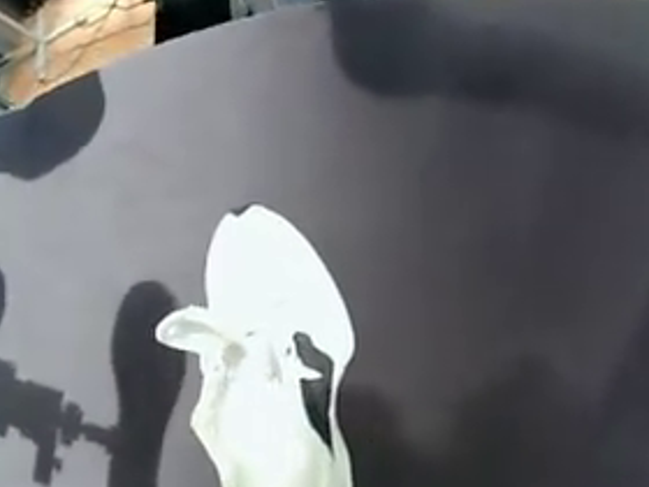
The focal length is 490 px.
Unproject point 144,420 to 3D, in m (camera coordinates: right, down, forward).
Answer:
(-0.172, 0.170, 0.429)

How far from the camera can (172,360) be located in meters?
0.438

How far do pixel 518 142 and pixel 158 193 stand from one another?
35.7cm

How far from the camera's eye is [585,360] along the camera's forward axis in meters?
0.368

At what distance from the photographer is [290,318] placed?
0.366 metres

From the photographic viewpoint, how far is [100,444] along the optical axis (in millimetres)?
432

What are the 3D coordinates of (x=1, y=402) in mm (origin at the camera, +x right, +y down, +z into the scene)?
(-386, 178, 473)

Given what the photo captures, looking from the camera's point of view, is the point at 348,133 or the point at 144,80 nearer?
the point at 348,133

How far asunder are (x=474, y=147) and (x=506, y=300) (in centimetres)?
13.8

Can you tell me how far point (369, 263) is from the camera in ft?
1.397

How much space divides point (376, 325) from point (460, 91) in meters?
0.239

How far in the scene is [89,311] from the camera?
0.472m

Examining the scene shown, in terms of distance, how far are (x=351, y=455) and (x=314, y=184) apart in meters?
0.241

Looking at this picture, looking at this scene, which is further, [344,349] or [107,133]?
[107,133]

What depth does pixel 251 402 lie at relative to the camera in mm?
311

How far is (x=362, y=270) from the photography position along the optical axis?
1.395ft

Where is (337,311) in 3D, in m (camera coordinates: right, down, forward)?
(0.010, 0.055, 0.400)

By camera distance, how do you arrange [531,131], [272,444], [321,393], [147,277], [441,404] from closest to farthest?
[272,444] → [321,393] → [441,404] → [531,131] → [147,277]

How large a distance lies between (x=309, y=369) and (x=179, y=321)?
0.119 meters

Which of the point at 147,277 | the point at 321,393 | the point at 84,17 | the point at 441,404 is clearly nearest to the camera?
the point at 321,393

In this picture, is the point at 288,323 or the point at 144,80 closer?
the point at 288,323

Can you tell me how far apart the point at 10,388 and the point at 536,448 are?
0.566m

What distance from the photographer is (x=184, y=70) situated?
20.56 inches
